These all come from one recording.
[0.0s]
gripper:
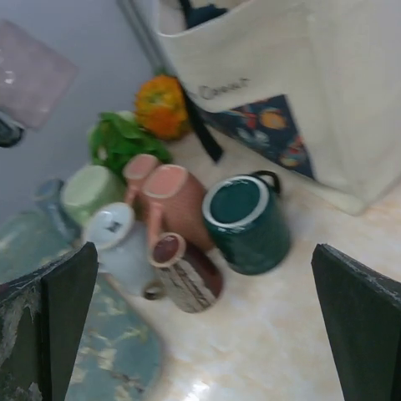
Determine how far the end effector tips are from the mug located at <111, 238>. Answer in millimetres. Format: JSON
{"estimate_mm": 280}
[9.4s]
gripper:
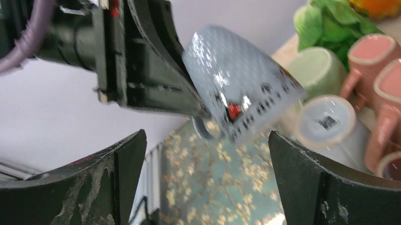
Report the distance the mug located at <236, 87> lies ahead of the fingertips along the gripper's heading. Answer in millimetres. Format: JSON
{"estimate_mm": 22}
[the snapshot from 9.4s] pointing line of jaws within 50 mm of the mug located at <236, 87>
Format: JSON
{"estimate": true}
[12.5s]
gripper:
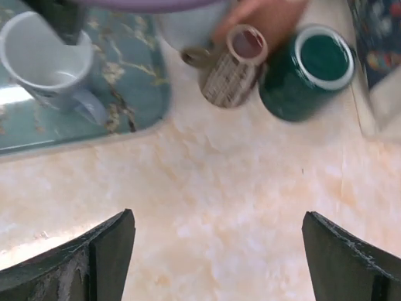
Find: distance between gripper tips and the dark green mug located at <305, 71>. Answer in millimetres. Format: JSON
{"estimate_mm": 247}
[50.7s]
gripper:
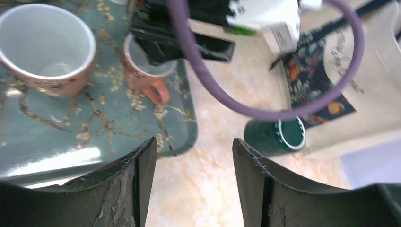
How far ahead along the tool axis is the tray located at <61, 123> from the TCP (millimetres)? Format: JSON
{"estimate_mm": 89}
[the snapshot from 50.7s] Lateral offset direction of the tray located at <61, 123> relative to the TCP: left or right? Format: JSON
{"estimate": "left"}
